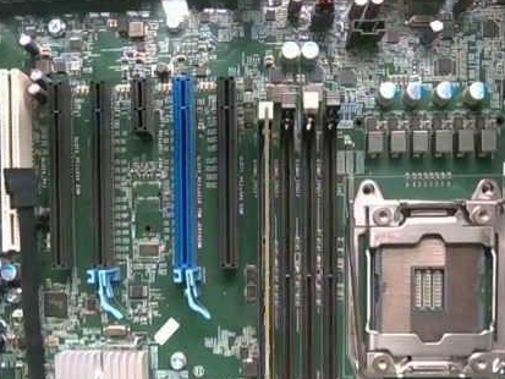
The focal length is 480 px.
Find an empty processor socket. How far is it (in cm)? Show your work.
Pixel: (432, 284)
Edges: (429, 201), (429, 377)
Size in pixels = 377 - 201 = 176 px
Real size ≈ 8.3 cm
Distance = focal length · real size / size in pixels = 480 · 8.3 / 176 = 22.6 cm
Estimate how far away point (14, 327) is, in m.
0.243
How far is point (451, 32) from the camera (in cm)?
22.7
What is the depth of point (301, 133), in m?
0.229
